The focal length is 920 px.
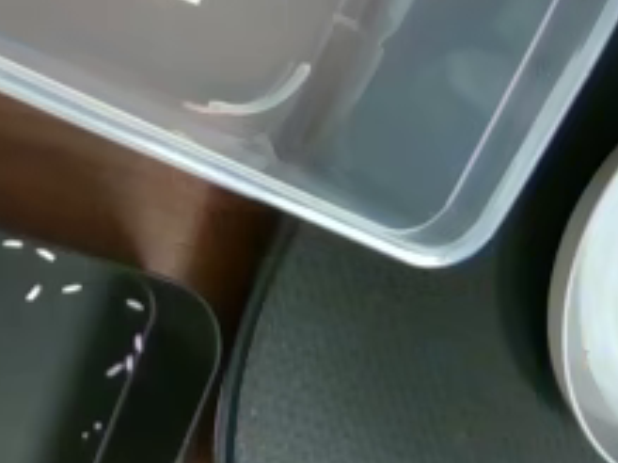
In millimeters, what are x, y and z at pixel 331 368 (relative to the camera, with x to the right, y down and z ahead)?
(7, 53, 371)

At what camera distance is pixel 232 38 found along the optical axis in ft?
1.044

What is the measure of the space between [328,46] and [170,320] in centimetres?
11.2

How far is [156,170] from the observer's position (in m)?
0.323

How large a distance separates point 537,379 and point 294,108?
0.551 feet

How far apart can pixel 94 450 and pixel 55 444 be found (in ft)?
0.051

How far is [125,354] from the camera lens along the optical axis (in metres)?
0.331

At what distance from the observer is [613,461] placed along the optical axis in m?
0.418

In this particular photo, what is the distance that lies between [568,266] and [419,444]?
9.2cm

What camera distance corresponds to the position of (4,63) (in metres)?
0.203

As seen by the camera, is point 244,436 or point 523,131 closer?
point 523,131

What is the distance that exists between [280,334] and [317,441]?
0.050 meters

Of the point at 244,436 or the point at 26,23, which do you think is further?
the point at 244,436

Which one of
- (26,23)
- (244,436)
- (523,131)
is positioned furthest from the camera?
(244,436)

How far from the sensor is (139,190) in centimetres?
32.2

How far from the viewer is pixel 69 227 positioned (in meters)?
0.314

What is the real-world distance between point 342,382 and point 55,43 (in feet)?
0.575

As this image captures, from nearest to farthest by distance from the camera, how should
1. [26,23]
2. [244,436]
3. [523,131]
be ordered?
[523,131] → [26,23] → [244,436]

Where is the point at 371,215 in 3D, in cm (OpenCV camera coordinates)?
(1.5, -0.4, 25.2)

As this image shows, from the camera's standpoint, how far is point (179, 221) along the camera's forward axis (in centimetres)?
33.2

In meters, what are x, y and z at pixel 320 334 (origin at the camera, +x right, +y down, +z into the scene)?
(0.002, 0.040, 0.366)

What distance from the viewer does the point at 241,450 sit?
1.187 feet
